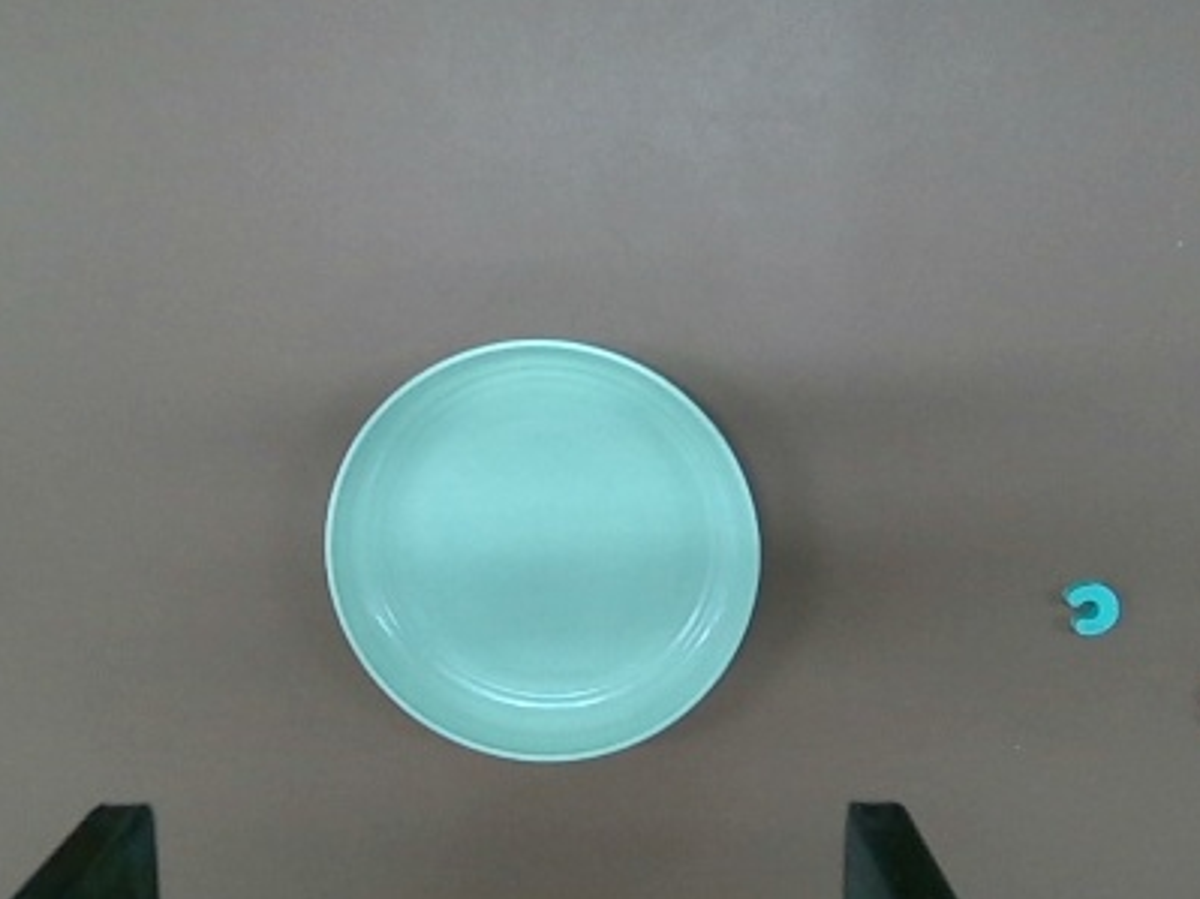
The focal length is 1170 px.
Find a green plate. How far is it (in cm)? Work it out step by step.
Pixel: (545, 548)
Edges: (390, 397), (694, 701)
Size in the image = √((694 − 390)² + (701 − 397)²) = 430 px
Physical size ≈ 19.6 cm
Distance from the camera = focal length × physical size / size in the image = 1170 × 19.6 / 430 = 53.3 cm
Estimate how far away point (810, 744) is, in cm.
55.7
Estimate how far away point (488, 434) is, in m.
0.540
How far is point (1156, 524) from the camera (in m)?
0.530
